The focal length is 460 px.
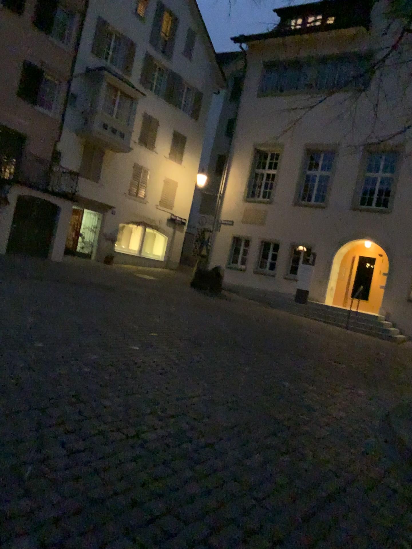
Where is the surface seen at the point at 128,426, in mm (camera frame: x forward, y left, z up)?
(3219, 541, -1119)

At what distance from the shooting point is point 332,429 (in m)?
4.15

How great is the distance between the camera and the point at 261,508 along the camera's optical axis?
8.11 feet

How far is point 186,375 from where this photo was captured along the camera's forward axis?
16.3 ft

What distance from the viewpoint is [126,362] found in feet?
16.1

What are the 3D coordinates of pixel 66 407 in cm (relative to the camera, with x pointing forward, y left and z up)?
(333, 101, -101)

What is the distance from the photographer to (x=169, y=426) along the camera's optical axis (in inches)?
133

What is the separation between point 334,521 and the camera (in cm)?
249

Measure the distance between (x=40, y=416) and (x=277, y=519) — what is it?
1.68 m

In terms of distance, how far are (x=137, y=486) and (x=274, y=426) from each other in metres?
1.74

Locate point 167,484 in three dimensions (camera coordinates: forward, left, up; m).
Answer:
(2.50, 0.21, -1.19)

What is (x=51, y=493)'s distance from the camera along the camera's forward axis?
2.20m

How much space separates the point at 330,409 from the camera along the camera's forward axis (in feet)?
15.8

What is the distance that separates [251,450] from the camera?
3.24 metres
